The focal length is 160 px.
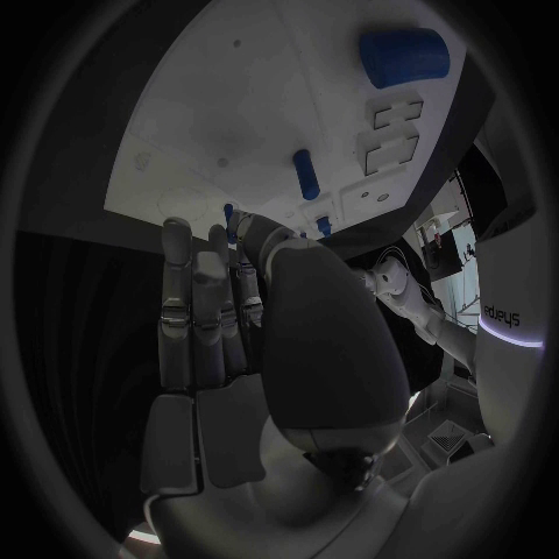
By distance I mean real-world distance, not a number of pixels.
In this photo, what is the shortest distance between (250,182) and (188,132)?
7.6cm

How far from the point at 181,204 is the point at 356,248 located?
2.019 ft

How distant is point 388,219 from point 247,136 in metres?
0.423

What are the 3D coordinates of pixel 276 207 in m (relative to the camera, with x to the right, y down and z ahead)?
(0.002, -0.085, 0.226)

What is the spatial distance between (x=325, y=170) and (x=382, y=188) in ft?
0.390

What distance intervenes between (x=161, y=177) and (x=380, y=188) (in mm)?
296

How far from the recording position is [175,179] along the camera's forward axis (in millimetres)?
128

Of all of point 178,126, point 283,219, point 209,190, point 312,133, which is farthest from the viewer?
point 283,219

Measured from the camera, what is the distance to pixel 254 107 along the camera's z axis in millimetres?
82

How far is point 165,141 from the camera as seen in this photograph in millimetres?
81

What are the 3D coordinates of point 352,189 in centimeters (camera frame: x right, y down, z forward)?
(11.5, -10.8, 20.4)

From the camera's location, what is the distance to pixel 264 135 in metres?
0.104

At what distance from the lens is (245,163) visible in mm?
125

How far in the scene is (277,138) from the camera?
4.26 inches

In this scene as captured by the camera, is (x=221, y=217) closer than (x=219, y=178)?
No

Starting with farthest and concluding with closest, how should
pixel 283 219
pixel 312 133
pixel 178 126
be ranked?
pixel 283 219 → pixel 312 133 → pixel 178 126

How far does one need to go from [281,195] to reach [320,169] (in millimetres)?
59

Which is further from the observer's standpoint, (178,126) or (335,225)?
(335,225)

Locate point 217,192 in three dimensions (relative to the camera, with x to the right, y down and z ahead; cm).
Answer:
(-6.8, -8.1, 16.5)

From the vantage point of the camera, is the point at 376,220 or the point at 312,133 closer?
the point at 312,133

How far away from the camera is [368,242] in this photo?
54.5cm

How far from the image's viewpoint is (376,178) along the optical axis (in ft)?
0.606

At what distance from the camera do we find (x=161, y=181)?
12.2 centimetres
